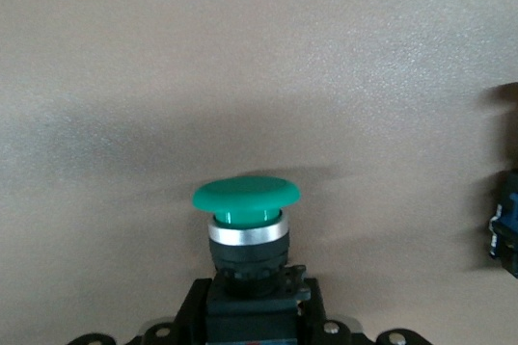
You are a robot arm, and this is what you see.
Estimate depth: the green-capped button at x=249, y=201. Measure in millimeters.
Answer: 125
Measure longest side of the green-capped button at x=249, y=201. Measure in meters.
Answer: 0.035
